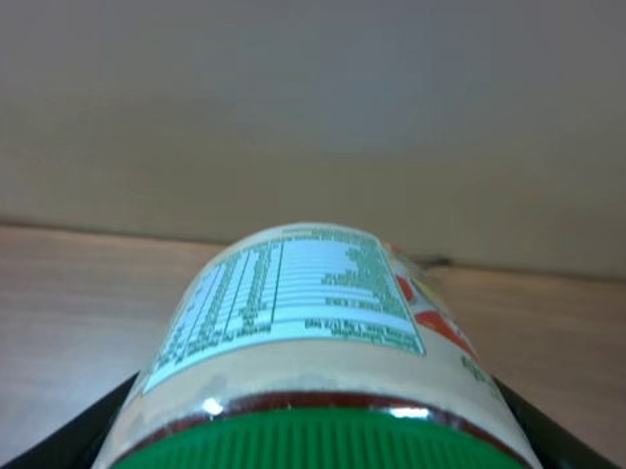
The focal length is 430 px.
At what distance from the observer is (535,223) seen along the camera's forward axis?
35.9 cm

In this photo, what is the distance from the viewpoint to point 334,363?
0.200 ft

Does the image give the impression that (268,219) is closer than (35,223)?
Yes

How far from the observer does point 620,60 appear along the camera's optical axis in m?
0.23

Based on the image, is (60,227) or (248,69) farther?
(60,227)

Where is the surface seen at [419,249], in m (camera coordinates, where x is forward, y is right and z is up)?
(0.420, 0.105, -0.015)

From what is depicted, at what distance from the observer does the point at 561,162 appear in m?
0.30

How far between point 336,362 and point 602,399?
38.0cm

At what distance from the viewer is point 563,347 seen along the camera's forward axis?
0.37 metres

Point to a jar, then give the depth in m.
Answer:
(309,315), 0.070 m

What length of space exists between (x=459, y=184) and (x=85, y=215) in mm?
396

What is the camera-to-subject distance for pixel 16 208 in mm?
493

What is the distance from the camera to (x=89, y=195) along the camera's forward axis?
445 millimetres

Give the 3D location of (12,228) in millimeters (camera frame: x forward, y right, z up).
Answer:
(525, -367, 7)

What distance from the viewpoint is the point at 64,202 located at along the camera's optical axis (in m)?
0.46

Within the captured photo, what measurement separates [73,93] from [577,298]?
46.3cm

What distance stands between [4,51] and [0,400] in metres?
0.31

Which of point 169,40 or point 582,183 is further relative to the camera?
point 582,183
